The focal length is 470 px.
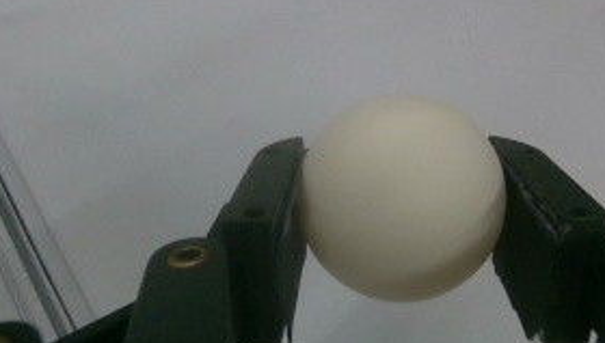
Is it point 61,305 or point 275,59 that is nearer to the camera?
point 61,305

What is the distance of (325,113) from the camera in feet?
0.74

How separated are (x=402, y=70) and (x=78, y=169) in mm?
161

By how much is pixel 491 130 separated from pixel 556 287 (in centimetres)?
18.0

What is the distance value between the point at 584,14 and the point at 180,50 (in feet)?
0.86

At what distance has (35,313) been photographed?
16.9 centimetres

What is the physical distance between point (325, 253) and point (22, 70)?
0.19 meters

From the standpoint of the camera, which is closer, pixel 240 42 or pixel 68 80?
pixel 68 80

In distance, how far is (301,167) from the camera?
0.305 feet

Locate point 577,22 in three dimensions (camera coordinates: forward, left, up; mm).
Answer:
(289, -183, 99)

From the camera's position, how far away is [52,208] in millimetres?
188

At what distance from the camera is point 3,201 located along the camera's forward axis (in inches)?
7.36

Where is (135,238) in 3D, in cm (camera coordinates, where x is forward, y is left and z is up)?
(18.5, 6.3, -2.5)

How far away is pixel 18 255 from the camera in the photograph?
0.18 metres

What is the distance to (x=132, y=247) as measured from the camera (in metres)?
0.18

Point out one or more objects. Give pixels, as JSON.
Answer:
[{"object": "white ball", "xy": [405, 197]}]

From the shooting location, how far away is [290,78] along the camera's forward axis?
233mm

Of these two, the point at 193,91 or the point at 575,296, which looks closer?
the point at 575,296
